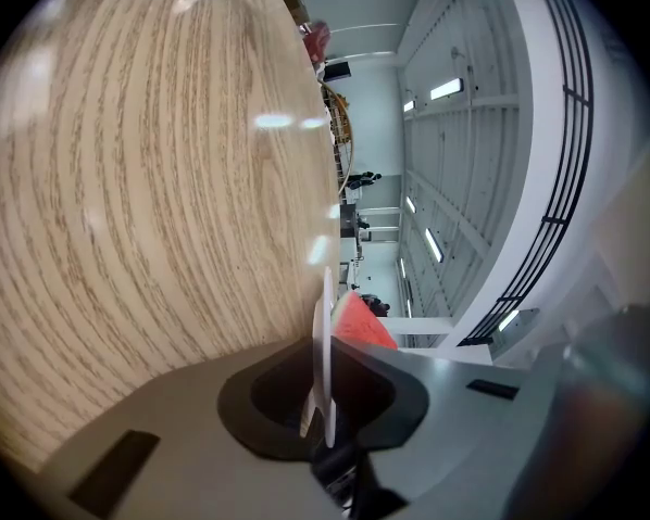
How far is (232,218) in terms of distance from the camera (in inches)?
2.38

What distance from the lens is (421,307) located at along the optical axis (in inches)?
152.80

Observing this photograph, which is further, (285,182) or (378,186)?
(378,186)

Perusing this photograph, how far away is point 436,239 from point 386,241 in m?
1.94

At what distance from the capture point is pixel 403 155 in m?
4.87

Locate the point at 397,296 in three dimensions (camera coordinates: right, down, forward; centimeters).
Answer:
(210.5, 108.1, 452.5)

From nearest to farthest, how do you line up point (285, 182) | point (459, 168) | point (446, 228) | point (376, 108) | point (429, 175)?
point (285, 182), point (459, 168), point (446, 228), point (429, 175), point (376, 108)

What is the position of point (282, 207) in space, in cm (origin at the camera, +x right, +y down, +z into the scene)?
(-2.7, -3.2, 9.7)

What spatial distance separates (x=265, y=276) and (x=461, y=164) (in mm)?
3495

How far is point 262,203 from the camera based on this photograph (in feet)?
0.25

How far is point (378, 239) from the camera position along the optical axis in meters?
5.31

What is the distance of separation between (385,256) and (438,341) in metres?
3.03

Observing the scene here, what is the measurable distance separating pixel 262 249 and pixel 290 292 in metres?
0.04

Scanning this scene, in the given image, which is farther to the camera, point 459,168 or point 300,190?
point 459,168

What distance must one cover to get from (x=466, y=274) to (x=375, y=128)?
204.43 inches

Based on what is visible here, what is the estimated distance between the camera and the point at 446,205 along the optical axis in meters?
2.74

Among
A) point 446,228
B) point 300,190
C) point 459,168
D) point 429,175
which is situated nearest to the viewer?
point 300,190

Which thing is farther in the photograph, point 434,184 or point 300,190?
point 434,184

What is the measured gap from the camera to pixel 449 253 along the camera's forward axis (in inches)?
110.89

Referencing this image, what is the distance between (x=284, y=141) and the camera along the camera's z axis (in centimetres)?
9.5

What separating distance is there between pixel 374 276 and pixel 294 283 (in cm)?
512.1

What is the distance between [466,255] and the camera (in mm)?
2265

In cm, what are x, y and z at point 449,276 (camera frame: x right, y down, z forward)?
(247.3, 33.2, 283.2)
